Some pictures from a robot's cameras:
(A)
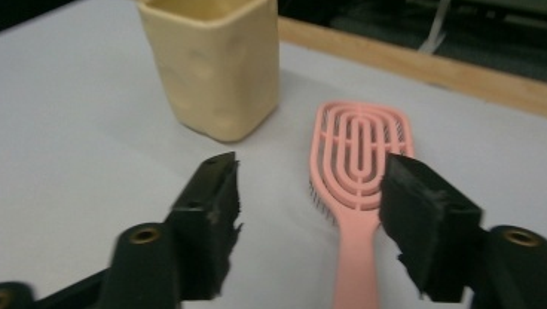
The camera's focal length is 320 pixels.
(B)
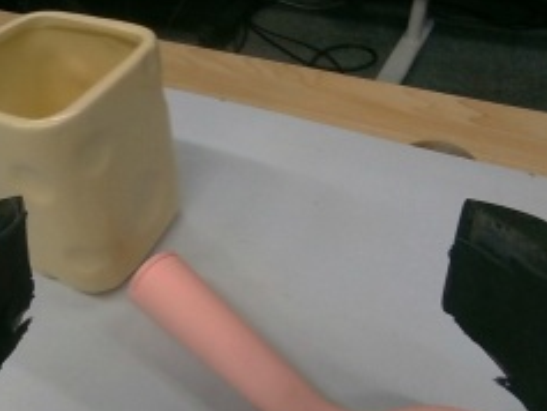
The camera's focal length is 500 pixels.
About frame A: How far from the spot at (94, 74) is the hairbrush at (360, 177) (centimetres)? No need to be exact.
33
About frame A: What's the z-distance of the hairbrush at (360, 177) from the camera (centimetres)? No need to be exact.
22
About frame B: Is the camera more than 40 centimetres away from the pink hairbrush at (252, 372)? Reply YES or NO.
NO
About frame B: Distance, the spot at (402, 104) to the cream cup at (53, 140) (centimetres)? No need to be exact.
29
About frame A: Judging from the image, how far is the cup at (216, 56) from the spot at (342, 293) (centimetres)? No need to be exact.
17
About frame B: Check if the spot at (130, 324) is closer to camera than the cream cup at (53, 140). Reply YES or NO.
NO
